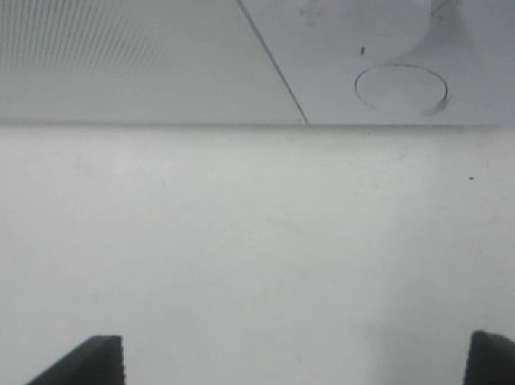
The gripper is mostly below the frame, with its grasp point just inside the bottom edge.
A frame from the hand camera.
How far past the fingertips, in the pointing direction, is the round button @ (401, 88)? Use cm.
13.2 cm

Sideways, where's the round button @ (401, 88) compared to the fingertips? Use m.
right 0.045 m

